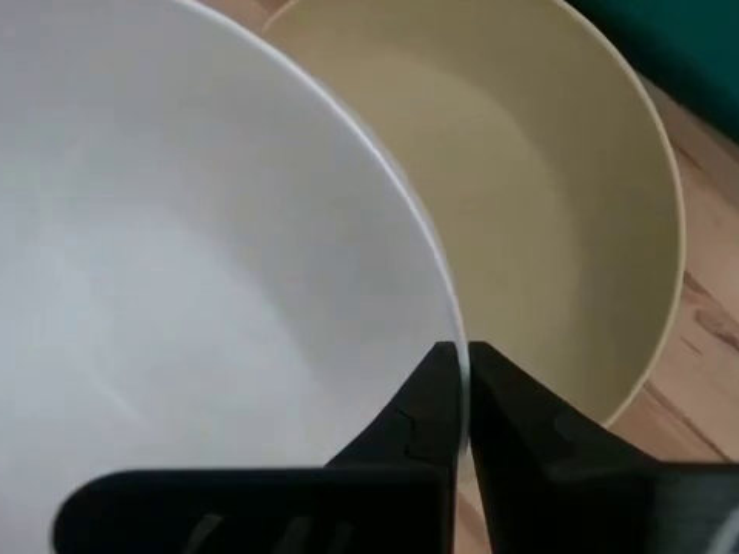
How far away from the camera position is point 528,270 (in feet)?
0.788

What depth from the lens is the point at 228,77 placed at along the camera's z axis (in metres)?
0.108

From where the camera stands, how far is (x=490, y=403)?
79mm

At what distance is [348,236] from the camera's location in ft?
0.388

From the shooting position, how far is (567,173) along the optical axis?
0.726 feet

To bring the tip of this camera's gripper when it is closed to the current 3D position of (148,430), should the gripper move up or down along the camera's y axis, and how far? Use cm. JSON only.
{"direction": "down", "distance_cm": 2.7}

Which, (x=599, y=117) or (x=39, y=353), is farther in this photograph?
(x=599, y=117)

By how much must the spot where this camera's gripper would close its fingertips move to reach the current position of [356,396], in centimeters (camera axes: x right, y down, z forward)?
(-2.5, 1.2, 2.5)

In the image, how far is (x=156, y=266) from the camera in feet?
0.488

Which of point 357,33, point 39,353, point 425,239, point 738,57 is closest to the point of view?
point 425,239

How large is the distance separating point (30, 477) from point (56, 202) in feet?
0.256

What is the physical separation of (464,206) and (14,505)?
0.664 ft

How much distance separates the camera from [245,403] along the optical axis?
148mm

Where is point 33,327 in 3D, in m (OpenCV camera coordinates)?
(-0.095, 0.014, 0.152)

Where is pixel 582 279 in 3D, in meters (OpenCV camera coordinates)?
(0.100, 0.001, 0.227)

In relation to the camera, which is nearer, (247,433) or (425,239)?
(425,239)

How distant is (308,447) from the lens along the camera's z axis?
0.141 metres

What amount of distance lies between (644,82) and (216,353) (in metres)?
0.202

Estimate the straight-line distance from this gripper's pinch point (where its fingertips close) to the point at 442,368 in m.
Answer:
0.020

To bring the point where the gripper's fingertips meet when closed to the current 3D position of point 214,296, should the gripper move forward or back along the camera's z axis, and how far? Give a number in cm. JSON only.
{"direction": "forward", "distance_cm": 3.9}

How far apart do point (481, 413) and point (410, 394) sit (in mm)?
16

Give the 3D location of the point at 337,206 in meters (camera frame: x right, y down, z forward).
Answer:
(-0.007, -0.016, 0.116)

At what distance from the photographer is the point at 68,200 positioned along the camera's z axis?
142 mm

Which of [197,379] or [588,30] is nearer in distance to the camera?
[197,379]

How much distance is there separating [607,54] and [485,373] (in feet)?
0.529

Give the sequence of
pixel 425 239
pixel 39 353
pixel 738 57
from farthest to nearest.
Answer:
pixel 738 57
pixel 39 353
pixel 425 239

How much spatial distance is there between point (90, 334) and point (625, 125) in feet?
0.669
